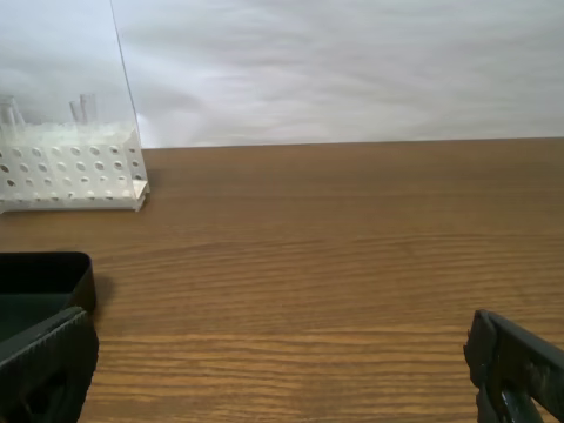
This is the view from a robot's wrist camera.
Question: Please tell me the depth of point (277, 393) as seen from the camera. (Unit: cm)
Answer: Maybe 26.1cm.

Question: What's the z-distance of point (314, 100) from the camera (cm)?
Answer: 58.9cm.

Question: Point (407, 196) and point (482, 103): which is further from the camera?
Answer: That would be point (482, 103).

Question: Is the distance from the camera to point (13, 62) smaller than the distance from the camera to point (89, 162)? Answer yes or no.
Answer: no

